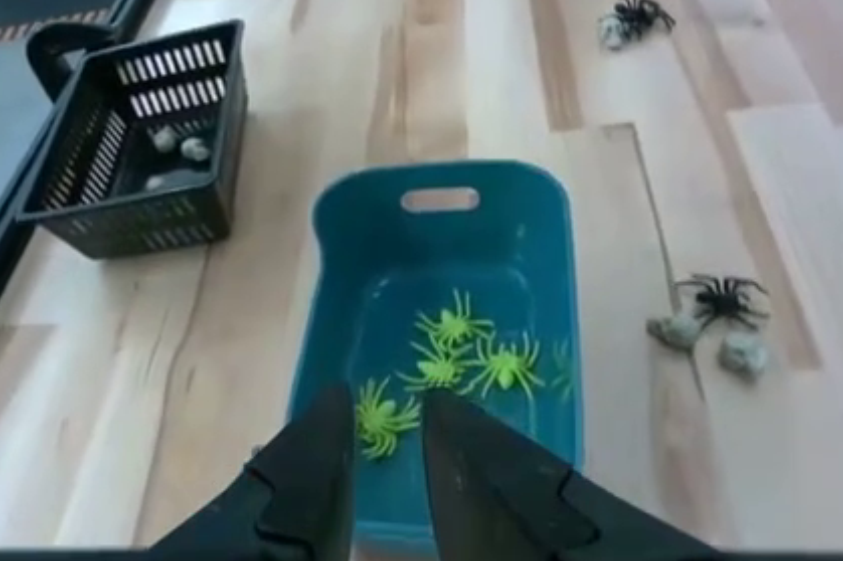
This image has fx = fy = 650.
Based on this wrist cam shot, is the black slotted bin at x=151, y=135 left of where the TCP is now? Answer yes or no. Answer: Yes
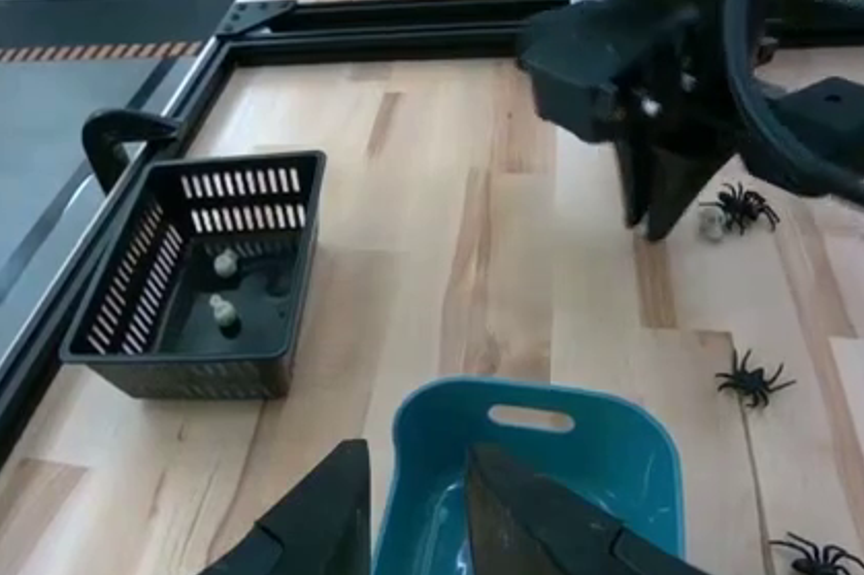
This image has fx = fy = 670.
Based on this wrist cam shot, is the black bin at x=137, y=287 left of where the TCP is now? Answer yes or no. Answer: Yes
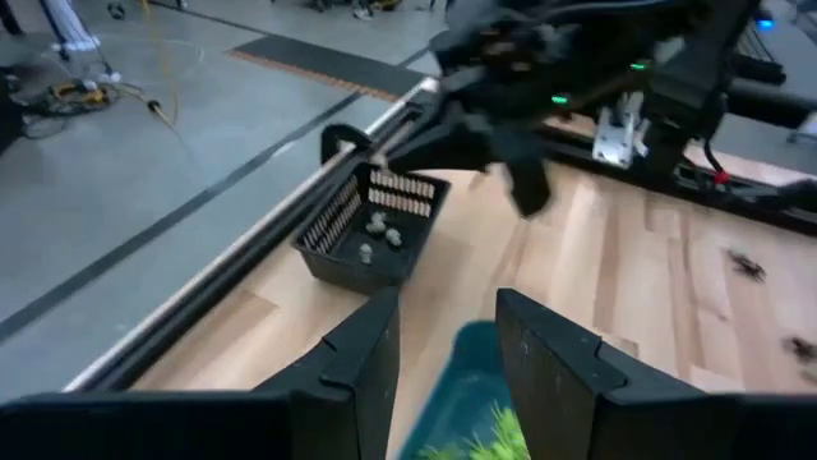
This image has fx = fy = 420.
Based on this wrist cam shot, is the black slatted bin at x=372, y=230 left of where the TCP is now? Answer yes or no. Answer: Yes
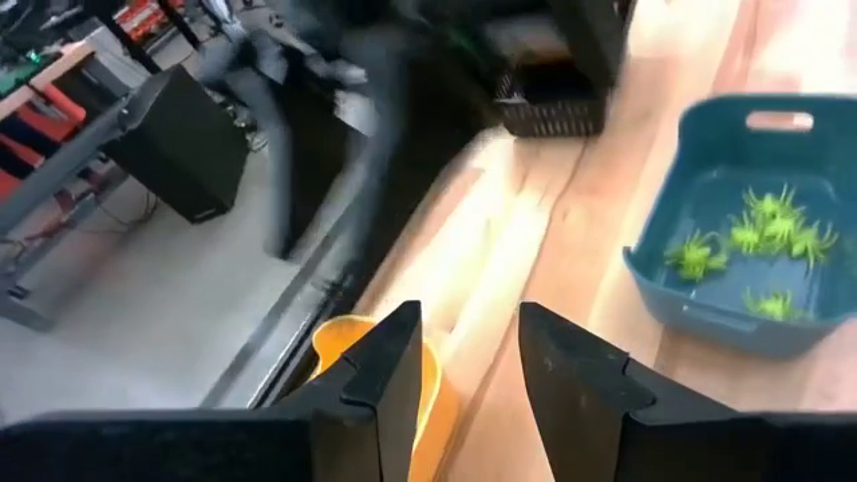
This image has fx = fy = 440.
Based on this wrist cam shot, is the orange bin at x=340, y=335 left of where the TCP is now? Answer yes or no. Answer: Yes
